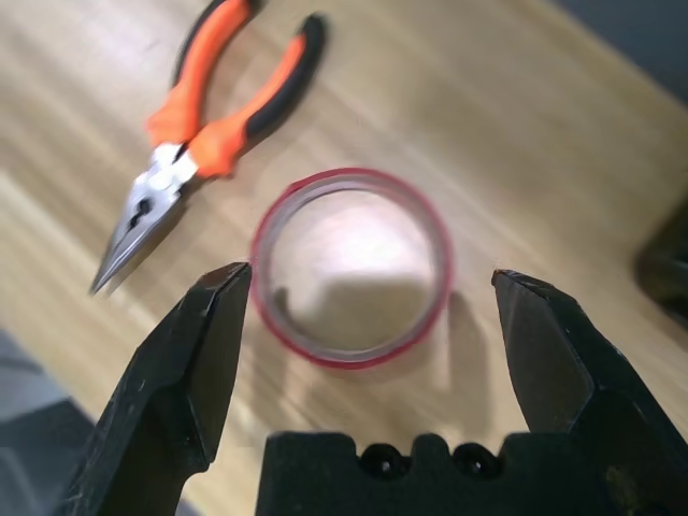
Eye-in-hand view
I'd like the distance from the camera to the surface at 687,273. (Unit: inches) Digits only.
6.2
How much greater is the camera distance to the surface at 338,48 than to the surface at 516,349 (inches)? Digits only.
3.7
Give the 3D distance separating the surface at 581,86 and the surface at 516,349. (Unit: inches) Digits only.
5.8
